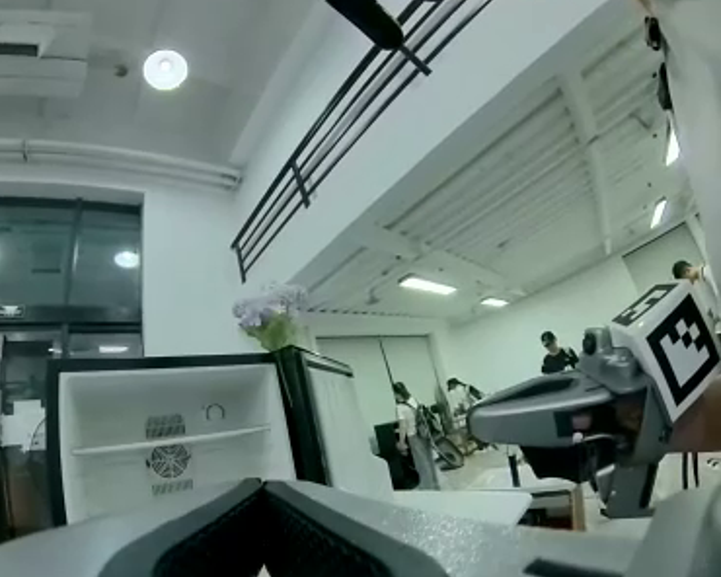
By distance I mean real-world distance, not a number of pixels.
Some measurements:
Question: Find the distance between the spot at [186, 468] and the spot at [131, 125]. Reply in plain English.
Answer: About 4.80 meters.

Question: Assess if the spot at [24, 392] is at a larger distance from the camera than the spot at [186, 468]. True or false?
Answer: true

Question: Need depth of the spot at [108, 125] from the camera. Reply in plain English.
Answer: Estimated at 2.96 meters.

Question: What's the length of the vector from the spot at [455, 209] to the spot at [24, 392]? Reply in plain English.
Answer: I'd say 4.78 meters.

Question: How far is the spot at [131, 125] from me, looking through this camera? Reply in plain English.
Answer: Approximately 3.19 meters.

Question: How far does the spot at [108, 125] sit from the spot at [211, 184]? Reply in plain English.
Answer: Somewhere around 1.78 meters.

